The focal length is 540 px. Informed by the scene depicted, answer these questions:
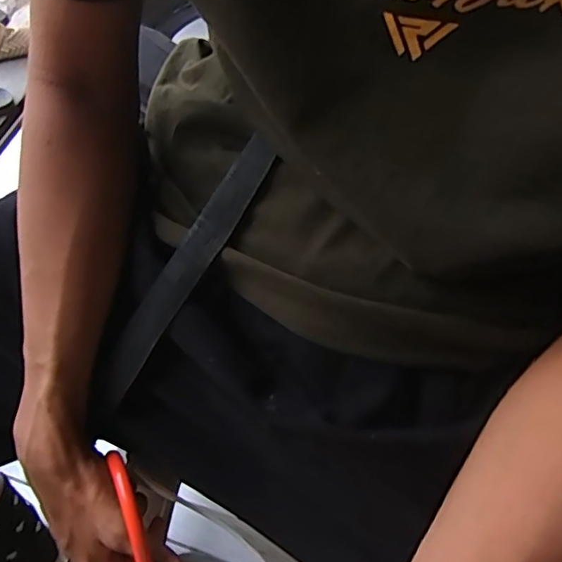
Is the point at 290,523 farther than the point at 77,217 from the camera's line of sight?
Yes

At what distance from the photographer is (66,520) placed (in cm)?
34.3

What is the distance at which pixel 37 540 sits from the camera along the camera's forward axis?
0.661 metres

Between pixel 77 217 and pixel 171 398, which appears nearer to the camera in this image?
pixel 77 217

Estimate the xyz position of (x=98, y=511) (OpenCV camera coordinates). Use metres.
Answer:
(-0.115, 0.143, 0.333)

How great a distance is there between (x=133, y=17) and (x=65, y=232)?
13.3 centimetres

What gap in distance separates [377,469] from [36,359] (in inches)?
8.31

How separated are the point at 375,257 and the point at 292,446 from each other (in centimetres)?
12.4

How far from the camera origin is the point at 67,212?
304 millimetres

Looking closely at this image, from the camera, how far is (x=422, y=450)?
1.058 ft

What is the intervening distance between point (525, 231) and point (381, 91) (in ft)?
0.262

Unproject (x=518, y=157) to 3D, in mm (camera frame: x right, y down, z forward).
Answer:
(88, -48, 225)

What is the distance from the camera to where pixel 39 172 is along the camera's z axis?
29.9 cm

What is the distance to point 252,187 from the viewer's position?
30.4cm

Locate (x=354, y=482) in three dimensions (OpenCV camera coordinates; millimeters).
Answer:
(39, 113, 332)

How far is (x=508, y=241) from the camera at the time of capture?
243mm

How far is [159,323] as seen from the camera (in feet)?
1.075

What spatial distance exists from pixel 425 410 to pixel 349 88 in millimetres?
182

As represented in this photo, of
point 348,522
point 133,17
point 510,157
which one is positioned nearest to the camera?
point 510,157

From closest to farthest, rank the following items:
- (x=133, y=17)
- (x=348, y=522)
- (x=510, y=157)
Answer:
(x=510, y=157)
(x=133, y=17)
(x=348, y=522)

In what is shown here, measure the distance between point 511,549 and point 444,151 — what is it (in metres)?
0.184

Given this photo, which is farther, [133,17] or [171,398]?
[171,398]

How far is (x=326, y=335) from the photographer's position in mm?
319
